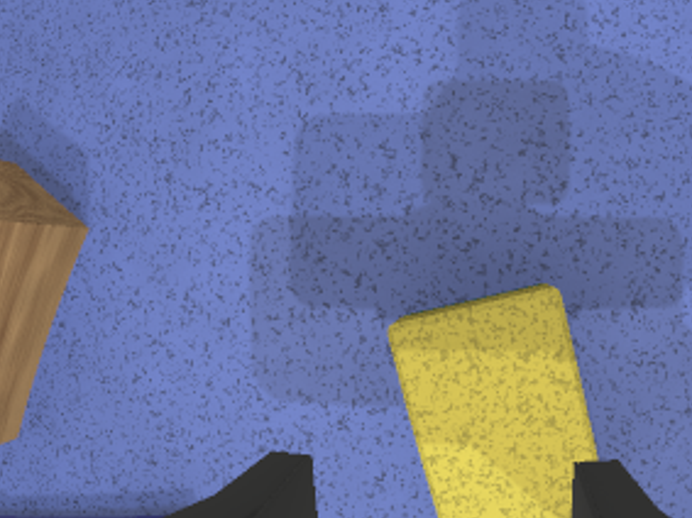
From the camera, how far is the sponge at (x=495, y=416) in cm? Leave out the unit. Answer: 17.0
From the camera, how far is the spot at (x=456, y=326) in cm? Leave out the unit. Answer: 17.2
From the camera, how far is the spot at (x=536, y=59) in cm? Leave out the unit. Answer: 19.5
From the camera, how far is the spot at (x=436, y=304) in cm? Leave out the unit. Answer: 20.5
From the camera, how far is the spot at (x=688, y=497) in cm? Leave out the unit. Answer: 18.2
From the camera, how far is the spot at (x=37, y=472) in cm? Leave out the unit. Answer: 25.5
